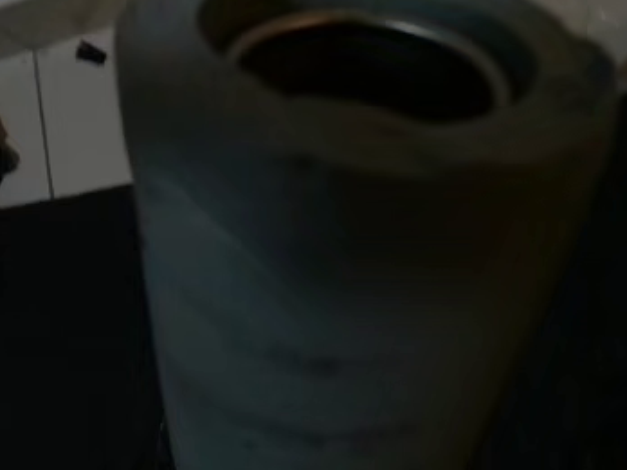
(1) Out of pixel column 606, row 40 and pixel column 318, row 220, which is closer in?
Solution: pixel column 318, row 220
(2) Pixel column 563, row 442 and pixel column 390, row 326: distance?
Solution: 63.4 centimeters
(3) Quick one: depth of pixel column 563, row 442?
Solution: 62.6 centimeters
(4) What distance separates pixel column 539, row 465 from the camera?
Solution: 62.6 centimeters
(5) Which sits further from the lens, pixel column 390, row 326 or pixel column 63, row 224?
Solution: pixel column 63, row 224
(6) What distance separates pixel column 307, row 121 from the camera?
Solution: 4.7 centimeters
